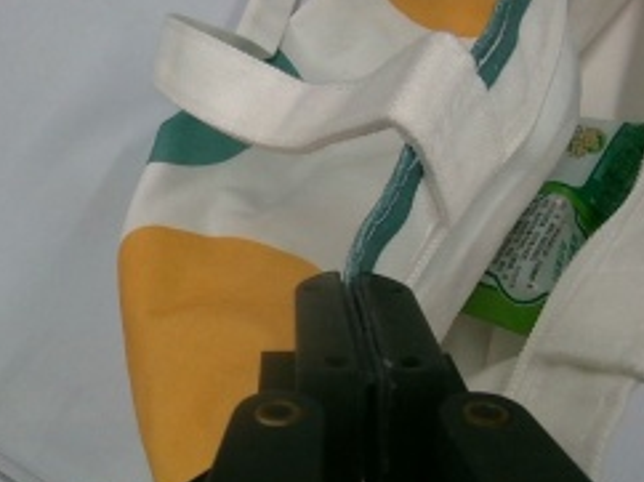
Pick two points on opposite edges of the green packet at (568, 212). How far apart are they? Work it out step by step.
Real size ≈ 10.0 cm
Edges: (498, 323), (626, 123)
Size in the image = √((626 − 498)² + (323 − 123)²) = 237 px
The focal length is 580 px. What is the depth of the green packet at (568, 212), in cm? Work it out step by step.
Distance from the camera = focal length × real size ÷ size in the image = 580 × 10.0 ÷ 237 = 24.5 cm
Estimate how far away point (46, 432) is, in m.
0.252
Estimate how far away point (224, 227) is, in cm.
23.3
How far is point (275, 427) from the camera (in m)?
0.070
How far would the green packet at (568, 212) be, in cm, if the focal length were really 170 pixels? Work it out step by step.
Distance from the camera = focal length × real size ÷ size in the image = 170 × 10.0 ÷ 237 = 7.2 cm
